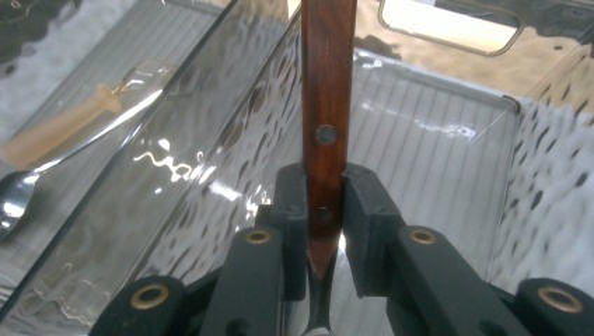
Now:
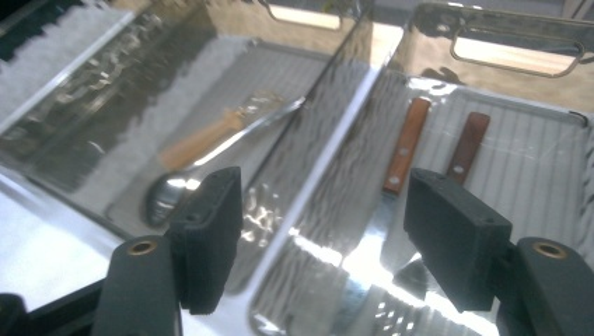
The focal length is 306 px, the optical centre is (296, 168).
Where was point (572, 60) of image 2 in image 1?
[510, 37]
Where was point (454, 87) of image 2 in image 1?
[384, 61]
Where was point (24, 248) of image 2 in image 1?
out of view
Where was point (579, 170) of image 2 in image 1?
[506, 164]
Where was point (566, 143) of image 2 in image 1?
[497, 132]
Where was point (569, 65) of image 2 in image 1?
[506, 42]
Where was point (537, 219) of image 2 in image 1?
[458, 223]
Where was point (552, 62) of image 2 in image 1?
[489, 37]
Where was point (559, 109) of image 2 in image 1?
[493, 93]
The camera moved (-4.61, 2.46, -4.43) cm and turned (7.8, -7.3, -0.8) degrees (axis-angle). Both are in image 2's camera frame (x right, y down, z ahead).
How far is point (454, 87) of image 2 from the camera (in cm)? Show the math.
Same point in image 1: (384, 61)
Lens distortion: small
With the camera's turn undone = (384, 61) rotated by (-7.8, 7.3, 0.8) degrees = (425, 104)
Disparity in x = 425 - 454 = -29 px
Pixels from centre = 425 - 296 = 129 px
Depth = (focal length * move right - pixels from centre * move ahead) / disparity = (306 * (-4.61) - 129 * (-4.43)) / (-29) = (-1410.66 - (-571.47)) / (-29) = -839.19 / (-29) = 28.9 cm
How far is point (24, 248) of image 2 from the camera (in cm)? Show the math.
Same point in image 1: out of view, so can't triangulate
Depth by eye ≈ 26.0 cm
